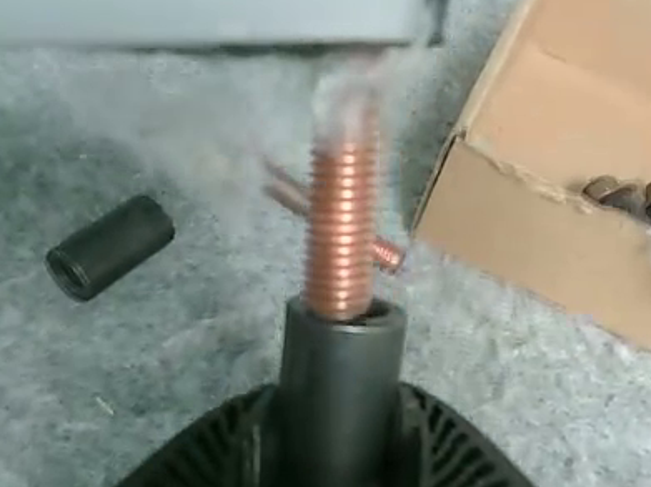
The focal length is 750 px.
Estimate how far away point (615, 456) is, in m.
0.227
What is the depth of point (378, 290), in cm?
24.4
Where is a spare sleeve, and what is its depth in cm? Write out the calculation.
Location: (110, 245)
Edges: (57, 283), (164, 209)
Span in the image = sqrt((164 - 57)**2 + (283 - 209)**2) = 130 px
True span ~ 3.7 cm
Distance from the camera = focal length * true span / span in the image = 750 * 3.7 / 130 = 21.3 cm
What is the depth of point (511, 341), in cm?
24.5
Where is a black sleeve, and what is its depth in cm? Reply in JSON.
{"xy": [335, 359], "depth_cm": 11.2}
